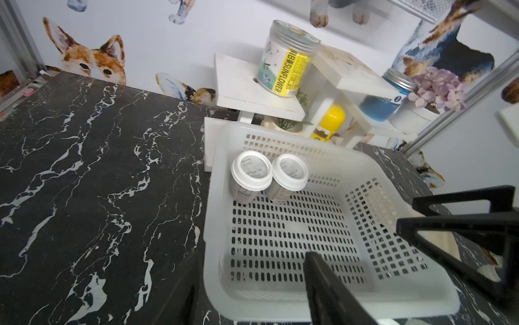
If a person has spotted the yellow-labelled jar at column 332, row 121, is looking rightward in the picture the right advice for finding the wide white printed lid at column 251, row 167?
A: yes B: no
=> B
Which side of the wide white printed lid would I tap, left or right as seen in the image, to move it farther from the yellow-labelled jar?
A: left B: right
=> B
